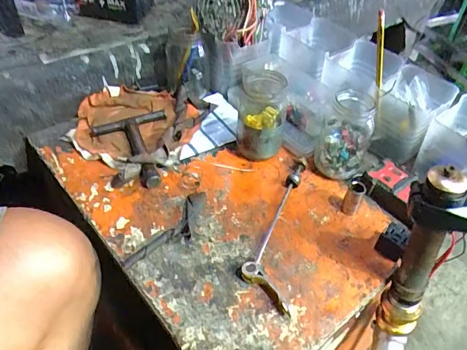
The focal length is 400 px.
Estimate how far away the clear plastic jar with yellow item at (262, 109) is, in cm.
51.7
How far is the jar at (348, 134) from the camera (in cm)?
51.7
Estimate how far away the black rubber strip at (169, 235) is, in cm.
43.2
